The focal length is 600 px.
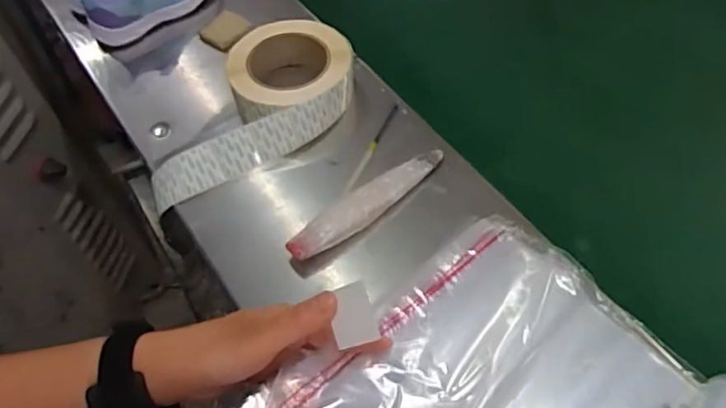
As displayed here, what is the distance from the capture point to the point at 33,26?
1530mm

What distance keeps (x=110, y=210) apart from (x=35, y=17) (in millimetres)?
861

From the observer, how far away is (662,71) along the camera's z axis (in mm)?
632

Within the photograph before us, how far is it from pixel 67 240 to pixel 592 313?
827 millimetres

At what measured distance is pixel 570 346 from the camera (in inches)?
16.80

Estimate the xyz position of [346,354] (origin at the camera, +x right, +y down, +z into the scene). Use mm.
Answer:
(-11, 105, 419)

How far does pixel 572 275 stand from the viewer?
45.3cm

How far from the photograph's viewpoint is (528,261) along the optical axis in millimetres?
458

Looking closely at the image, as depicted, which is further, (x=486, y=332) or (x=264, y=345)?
(x=486, y=332)

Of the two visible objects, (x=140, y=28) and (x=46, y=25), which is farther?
(x=46, y=25)

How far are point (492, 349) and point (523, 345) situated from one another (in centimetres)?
2.2

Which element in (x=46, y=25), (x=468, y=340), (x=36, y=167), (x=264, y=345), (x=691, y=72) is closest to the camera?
(x=264, y=345)

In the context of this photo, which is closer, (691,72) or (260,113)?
(260,113)

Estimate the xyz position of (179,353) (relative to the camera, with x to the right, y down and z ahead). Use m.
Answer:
(-0.113, 0.092, 0.369)

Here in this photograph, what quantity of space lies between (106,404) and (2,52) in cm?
61.8

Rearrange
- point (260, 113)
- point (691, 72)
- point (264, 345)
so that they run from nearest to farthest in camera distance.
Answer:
point (264, 345), point (260, 113), point (691, 72)

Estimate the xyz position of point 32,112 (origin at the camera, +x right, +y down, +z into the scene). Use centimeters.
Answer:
(-46.5, -12.9, 84.4)

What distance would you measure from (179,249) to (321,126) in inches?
31.88

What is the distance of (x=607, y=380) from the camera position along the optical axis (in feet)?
1.361

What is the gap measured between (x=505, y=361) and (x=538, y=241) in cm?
10.1

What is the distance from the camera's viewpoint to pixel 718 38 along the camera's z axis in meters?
0.654

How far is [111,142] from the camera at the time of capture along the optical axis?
1498 mm

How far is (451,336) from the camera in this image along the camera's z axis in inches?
17.16
